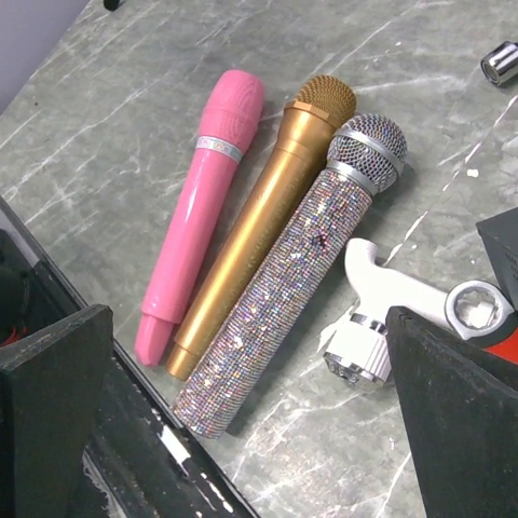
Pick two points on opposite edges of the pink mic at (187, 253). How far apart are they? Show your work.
Real size ~ 23.2 cm
Edges: (152, 365), (245, 72)
Apparent size = sqrt((245 - 152)**2 + (365 - 72)**2) = 307 px
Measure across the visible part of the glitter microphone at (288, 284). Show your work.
Real size ~ 22.8 cm
Edges: (199, 434), (388, 120)
Apparent size = sqrt((388 - 199)**2 + (434 - 120)**2) = 366 px
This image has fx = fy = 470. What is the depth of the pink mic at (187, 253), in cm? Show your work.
Distance = focal length * real size / apparent size = 470 * 23.2 / 307 = 35.5 cm
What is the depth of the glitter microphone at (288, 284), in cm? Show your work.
Distance = focal length * real size / apparent size = 470 * 22.8 / 366 = 29.3 cm
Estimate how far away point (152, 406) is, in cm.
34.9
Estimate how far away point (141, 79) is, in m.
0.478
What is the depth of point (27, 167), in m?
0.512
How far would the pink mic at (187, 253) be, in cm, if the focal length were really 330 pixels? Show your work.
Distance = focal length * real size / apparent size = 330 * 23.2 / 307 = 24.9 cm
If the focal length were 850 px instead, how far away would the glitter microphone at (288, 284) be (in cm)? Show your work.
Distance = focal length * real size / apparent size = 850 * 22.8 / 366 = 53.0 cm
